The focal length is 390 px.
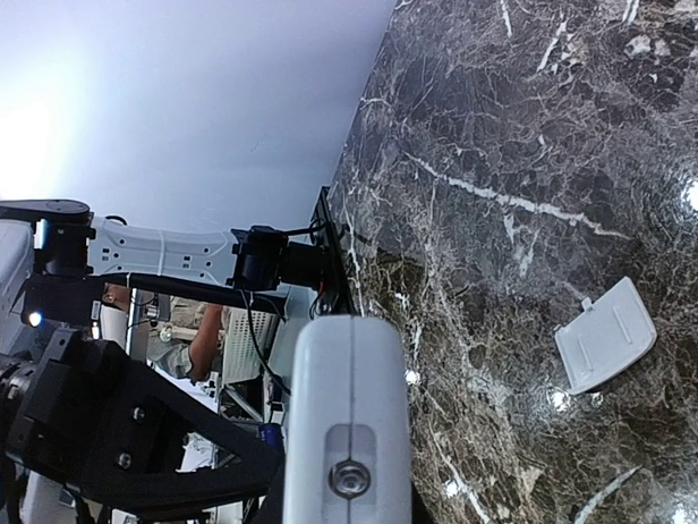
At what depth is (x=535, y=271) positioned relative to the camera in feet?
0.644

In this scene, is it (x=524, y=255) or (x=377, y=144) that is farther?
(x=377, y=144)

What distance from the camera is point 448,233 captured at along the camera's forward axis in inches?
11.39

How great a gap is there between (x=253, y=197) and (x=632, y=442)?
27.50 inches

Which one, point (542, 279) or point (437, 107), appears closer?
point (542, 279)

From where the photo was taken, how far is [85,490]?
109 millimetres

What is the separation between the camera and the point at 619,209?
147 millimetres

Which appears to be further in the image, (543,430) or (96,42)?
(96,42)

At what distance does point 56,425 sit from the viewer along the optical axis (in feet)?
0.362

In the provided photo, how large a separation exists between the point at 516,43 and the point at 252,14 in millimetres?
470

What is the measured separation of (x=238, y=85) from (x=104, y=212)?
0.382 m

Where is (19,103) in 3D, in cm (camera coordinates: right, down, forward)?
(-63.0, -30.6, 51.5)

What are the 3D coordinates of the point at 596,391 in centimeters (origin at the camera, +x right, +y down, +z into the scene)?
(11.0, 5.7, 14.1)

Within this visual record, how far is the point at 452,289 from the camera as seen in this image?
27.0cm

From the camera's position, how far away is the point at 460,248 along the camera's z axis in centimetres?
27.0

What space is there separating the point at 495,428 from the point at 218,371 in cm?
116.2

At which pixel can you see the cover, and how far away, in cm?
[605, 335], 14.2 cm

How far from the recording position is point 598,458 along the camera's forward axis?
12.9 centimetres
